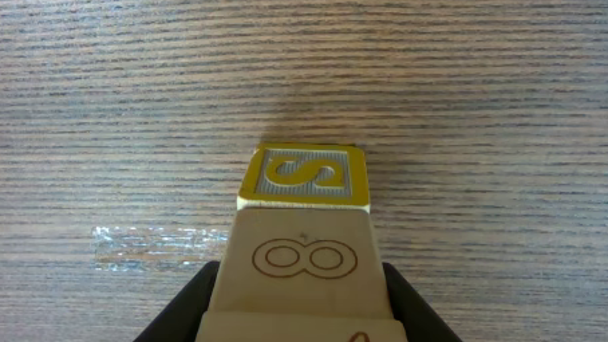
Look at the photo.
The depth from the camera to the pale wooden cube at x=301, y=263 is 8.1 centimeters.
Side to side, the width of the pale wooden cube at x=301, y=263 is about 3.0 centimeters.
